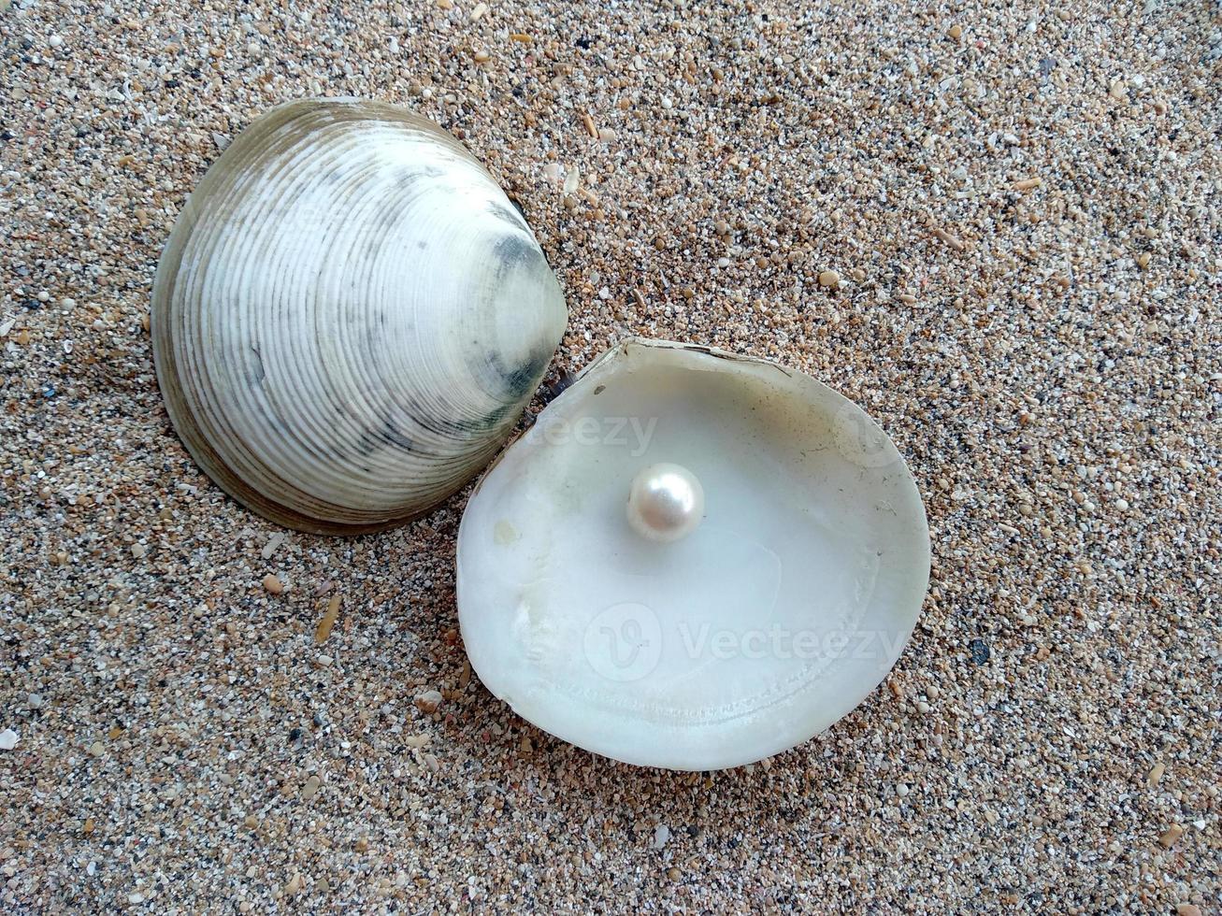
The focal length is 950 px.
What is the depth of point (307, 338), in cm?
9.6
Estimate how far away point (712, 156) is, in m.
0.110
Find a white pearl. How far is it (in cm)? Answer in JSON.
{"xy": [665, 502], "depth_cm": 10.1}
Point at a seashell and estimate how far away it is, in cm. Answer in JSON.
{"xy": [692, 560], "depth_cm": 10.8}
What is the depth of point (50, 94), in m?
0.100
